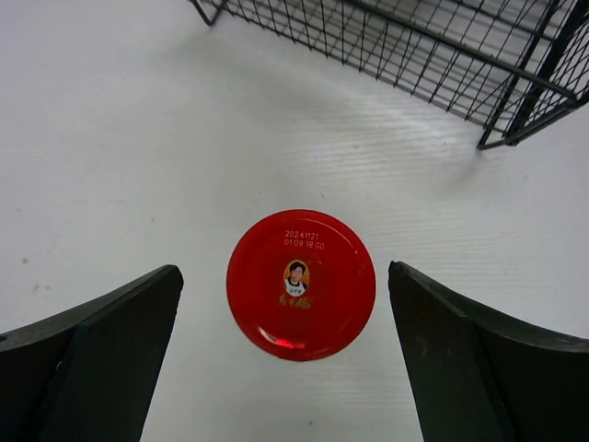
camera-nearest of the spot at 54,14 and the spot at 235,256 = spot at 235,256
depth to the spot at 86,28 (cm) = 33
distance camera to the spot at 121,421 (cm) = 10
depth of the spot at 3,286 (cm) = 33
